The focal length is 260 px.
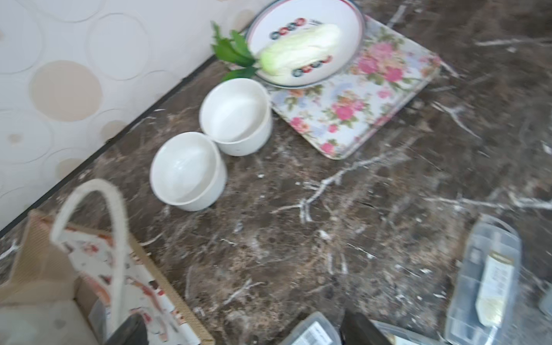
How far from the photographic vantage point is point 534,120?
37.3 centimetres

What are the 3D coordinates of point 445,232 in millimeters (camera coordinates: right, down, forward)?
(199, 68, 338)

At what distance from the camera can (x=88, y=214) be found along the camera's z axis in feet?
1.365

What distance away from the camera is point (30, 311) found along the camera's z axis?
0.940 feet

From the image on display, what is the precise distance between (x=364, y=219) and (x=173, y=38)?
0.430m

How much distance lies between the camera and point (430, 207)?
350 mm

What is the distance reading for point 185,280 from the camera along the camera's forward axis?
355mm

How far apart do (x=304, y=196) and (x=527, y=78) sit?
0.327m

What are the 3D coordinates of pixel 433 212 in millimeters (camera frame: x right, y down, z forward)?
(192, 47, 348)

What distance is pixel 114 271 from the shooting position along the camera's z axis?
0.185m

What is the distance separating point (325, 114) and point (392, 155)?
0.353 feet

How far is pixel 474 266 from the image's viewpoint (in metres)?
0.310

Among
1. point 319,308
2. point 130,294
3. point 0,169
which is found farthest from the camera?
point 0,169

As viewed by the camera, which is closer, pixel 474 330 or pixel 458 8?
pixel 474 330

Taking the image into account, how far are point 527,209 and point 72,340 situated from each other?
0.579 metres

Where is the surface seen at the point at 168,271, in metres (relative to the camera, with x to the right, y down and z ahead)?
(-0.158, 0.136, 0.362)

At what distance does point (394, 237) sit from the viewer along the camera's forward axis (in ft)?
1.124

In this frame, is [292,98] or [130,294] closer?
[130,294]

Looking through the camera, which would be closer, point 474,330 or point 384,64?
point 474,330

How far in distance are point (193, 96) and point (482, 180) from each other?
0.446 metres

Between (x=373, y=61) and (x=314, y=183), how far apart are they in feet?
0.691

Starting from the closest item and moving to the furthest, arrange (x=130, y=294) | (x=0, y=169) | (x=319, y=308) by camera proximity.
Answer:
(x=130, y=294)
(x=319, y=308)
(x=0, y=169)

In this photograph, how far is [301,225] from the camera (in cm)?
36.2
